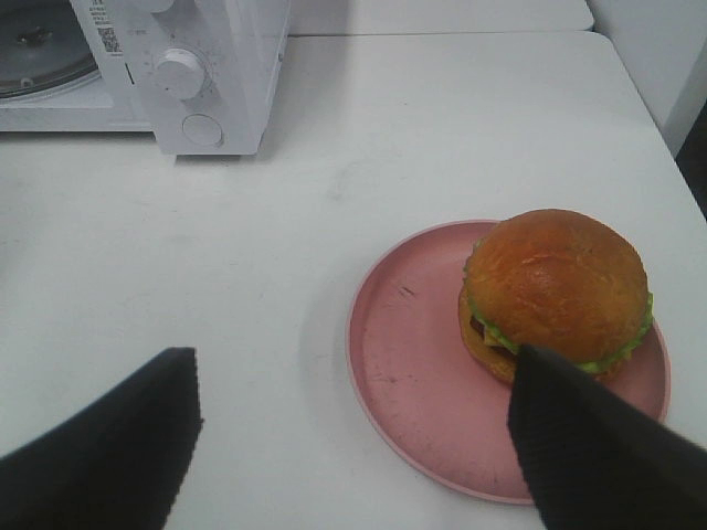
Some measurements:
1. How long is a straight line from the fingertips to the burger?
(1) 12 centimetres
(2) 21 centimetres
2
